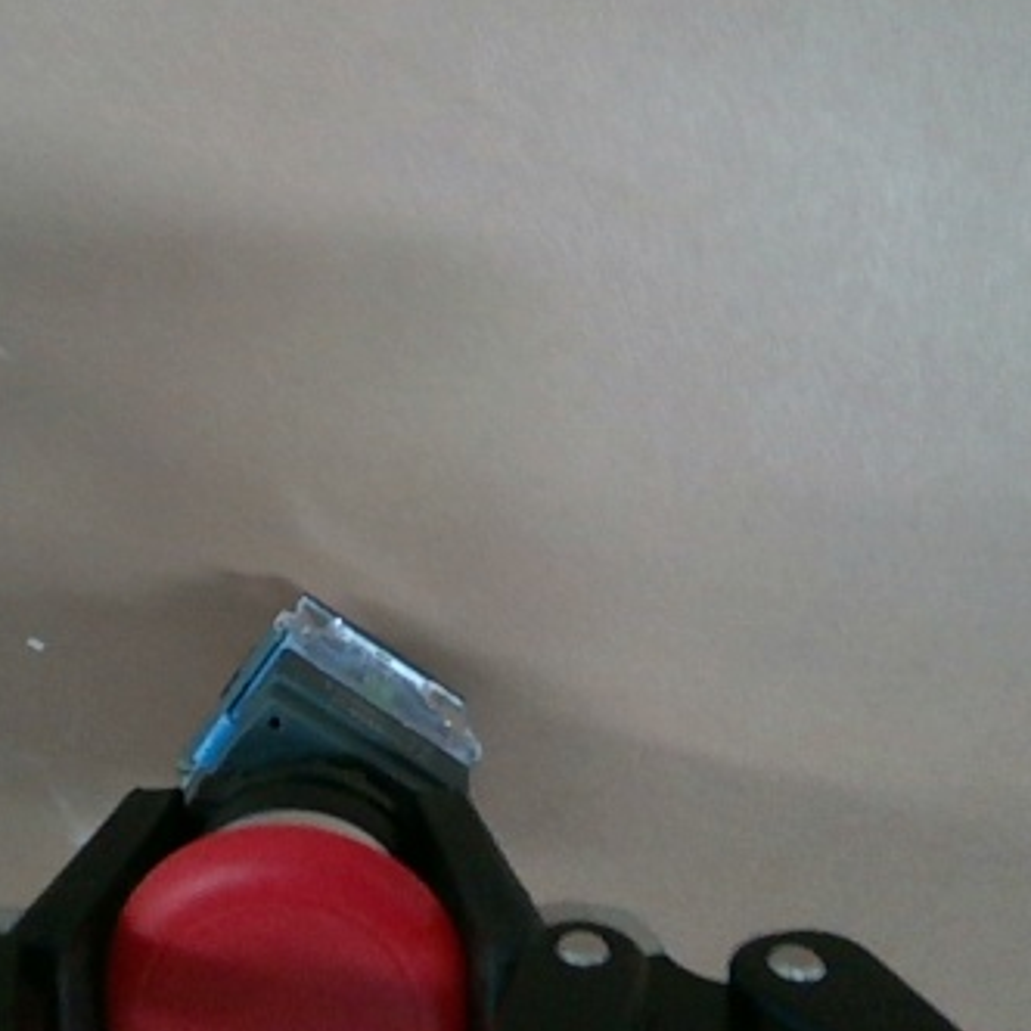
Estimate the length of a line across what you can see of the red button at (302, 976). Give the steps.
Real size: about 3.9 cm
Edges: (110, 976), (464, 976)
Size in pixels = 464 - 110 = 354 px
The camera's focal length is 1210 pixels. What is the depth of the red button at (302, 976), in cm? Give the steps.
Distance = focal length * real size / size in pixels = 1210 * 3.9 / 354 = 13.3 cm
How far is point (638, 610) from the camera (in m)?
0.21
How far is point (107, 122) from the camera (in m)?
0.20
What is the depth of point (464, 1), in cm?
19.2
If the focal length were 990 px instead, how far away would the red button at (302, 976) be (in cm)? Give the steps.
Distance = focal length * real size / size in pixels = 990 * 3.9 / 354 = 10.9 cm
